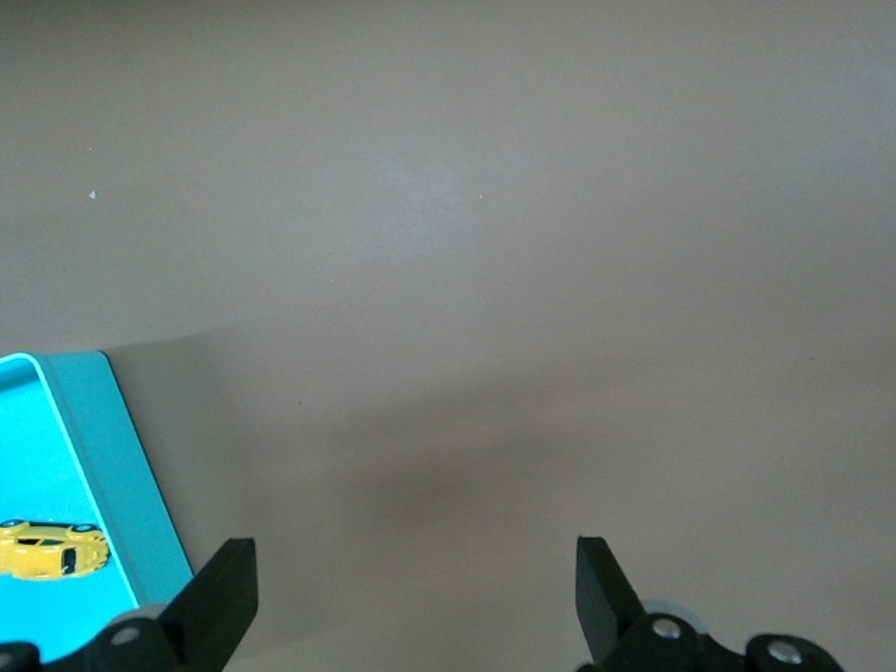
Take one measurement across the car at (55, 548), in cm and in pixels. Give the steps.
Actual span ≈ 5.1 cm
Endpoints: (55, 524), (55, 578)
Span in pixels = 578 − 524 = 54 px
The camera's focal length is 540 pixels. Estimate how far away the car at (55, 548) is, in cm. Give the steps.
Distance = focal length × actual span ÷ span in pixels = 540 × 5.1 ÷ 54 = 51.0 cm
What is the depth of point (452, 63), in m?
0.502
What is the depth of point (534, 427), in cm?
54.8
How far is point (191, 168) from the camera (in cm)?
50.5
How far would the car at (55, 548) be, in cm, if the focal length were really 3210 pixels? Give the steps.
Distance = focal length × actual span ÷ span in pixels = 3210 × 5.1 ÷ 54 = 303.2 cm
